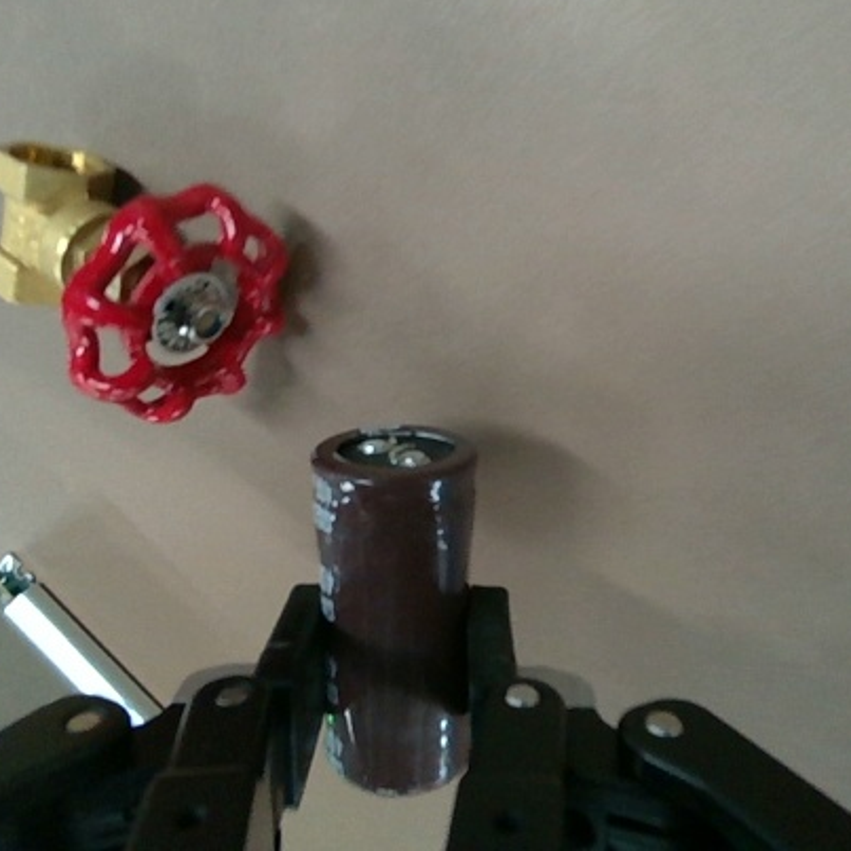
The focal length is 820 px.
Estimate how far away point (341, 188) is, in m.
0.181
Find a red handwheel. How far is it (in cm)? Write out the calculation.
Pixel: (191, 307)
Opposite edges: (110, 399), (242, 208)
Size in pixels = √((242 - 110)² + (399 - 208)²) = 232 px
Real size ≈ 4.6 cm
Distance = focal length × real size / size in pixels = 820 × 4.6 / 232 = 16.3 cm
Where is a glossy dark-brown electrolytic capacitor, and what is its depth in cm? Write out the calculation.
Pixel: (391, 486)
Opposite edges: (394, 427), (394, 792)
Size in pixels = 792 - 427 = 365 px
Real size ≈ 6.7 cm
Distance = focal length × real size / size in pixels = 820 × 6.7 / 365 = 15.1 cm
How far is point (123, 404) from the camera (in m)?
0.169
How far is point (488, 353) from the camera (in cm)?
17.9
